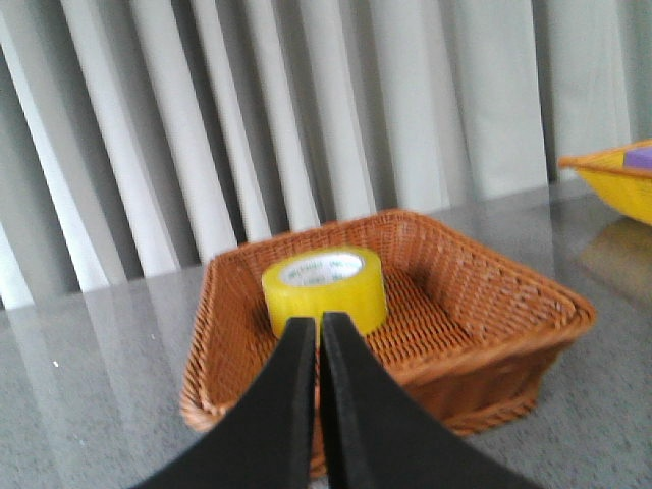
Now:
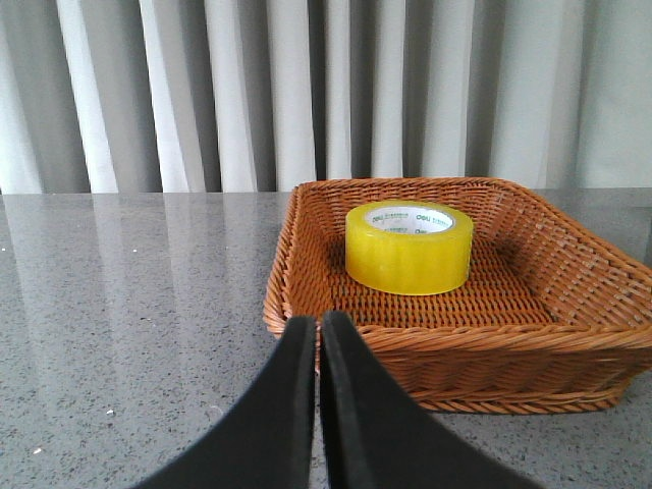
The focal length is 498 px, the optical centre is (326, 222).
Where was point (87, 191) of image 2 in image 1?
[1, 308]
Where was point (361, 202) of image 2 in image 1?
[279, 260]
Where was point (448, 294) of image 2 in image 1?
[372, 334]
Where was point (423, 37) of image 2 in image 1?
[308, 91]
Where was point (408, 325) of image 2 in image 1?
hidden
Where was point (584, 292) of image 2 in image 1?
[487, 304]
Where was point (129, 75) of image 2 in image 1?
[23, 182]
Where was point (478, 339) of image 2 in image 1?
hidden
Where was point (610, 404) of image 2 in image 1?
[528, 408]
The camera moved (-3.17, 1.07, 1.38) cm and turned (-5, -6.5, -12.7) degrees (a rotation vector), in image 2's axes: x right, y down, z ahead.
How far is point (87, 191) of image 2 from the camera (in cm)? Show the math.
Same point in image 1: (1, 308)
Lens distortion: small
Without the rotation = (1, 308) rotated by (5, 6.5, 12.7) degrees = (72, 198)
Disparity in x = 72 - 87 = -15 px
Pixels from centre = 72 - 326 = -254 px
Depth = (focal length * move right - pixels from centre * move ahead) / disparity = (498 * (-3.17) - (-254) * 1.38) / (-15) = (-1578.66 - (-350.52)) / (-15) = -1228.14 / (-15) = 81.9 cm
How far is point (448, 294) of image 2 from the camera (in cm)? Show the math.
Same point in image 1: (372, 334)
Lens distortion: small
Without the rotation = (372, 334) rotated by (5, 6.5, 12.7) degrees = (407, 304)
Disparity in x = 407 - 448 = -41 px
Pixels from centre = 407 - 326 = 81 px
Depth = (focal length * move right - pixels from centre * move ahead) / disparity = (498 * (-3.17) - 81 * 1.38) / (-41) = (-1578.66 - 111.78) / (-41) = -1690.44 / (-41) = 41.2 cm
